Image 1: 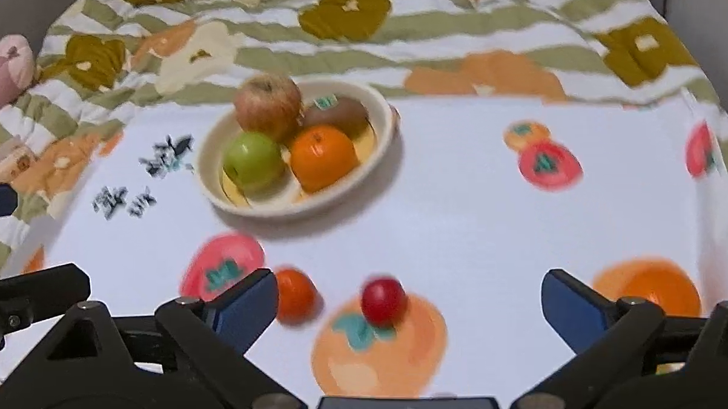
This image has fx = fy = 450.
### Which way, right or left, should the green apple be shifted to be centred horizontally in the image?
Right

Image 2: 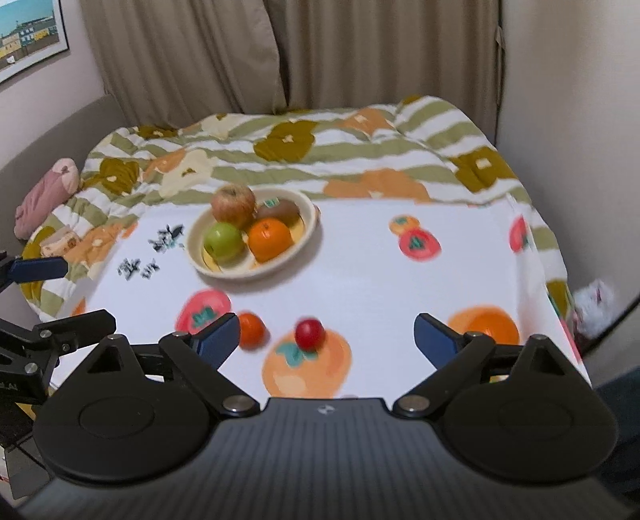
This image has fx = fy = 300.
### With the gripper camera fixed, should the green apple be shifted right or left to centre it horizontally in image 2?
Right

